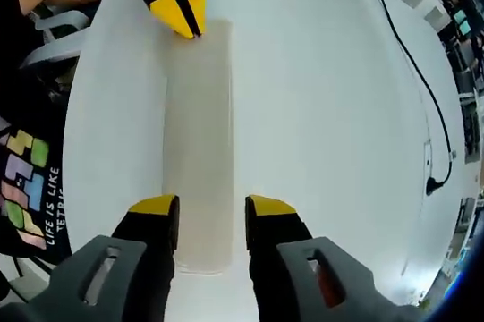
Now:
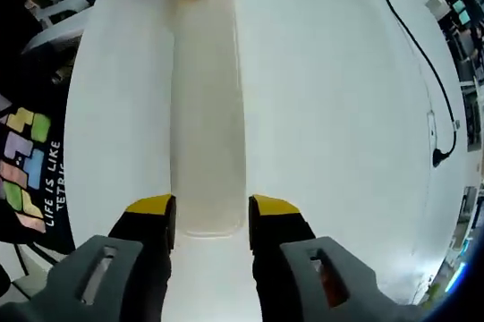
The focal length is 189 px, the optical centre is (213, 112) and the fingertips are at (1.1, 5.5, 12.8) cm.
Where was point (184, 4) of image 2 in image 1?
[178, 44]
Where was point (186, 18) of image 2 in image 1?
[179, 58]
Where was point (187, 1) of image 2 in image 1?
[181, 41]
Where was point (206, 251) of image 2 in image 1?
[200, 286]
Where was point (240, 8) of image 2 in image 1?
[237, 47]
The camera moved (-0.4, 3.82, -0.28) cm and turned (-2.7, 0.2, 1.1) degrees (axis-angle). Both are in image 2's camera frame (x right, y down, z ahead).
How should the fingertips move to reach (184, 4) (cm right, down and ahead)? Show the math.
Match in image 1: (178, 44)
Lens distortion: too large to triangulate
Depth by eye ≈ 16.2 cm
Right of the camera ≈ -2.8 cm
Down from the camera ≈ -10.5 cm
From the fingertips = (right, down, depth) − fingertips = (-2.8, -10.5, 16.2) − (1.1, 5.5, 12.8) = (-3.9, -16.0, 3.4) cm
Between the fingers? no
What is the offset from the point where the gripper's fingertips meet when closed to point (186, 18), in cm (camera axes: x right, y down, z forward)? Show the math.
Match in image 1: (179, 58)
Lens distortion: too large to triangulate
Depth by eye ≈ 15.7 cm
Right of the camera ≈ -2.4 cm
Down from the camera ≈ -8.6 cm
From the fingertips = (right, down, depth) − fingertips = (-2.4, -8.6, 15.7) − (1.1, 5.5, 12.8) = (-3.5, -14.1, 2.9) cm
Between the fingers? no
